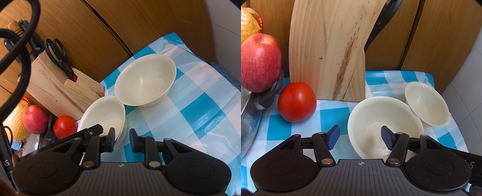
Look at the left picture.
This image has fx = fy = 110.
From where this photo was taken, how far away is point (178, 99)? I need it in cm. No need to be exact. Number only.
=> 17
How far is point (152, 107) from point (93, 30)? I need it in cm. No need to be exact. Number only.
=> 24
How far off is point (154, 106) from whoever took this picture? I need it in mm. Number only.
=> 194
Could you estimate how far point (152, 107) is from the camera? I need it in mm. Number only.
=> 196
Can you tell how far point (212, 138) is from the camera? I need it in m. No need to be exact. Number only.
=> 0.11
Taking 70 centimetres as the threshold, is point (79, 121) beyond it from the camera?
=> no
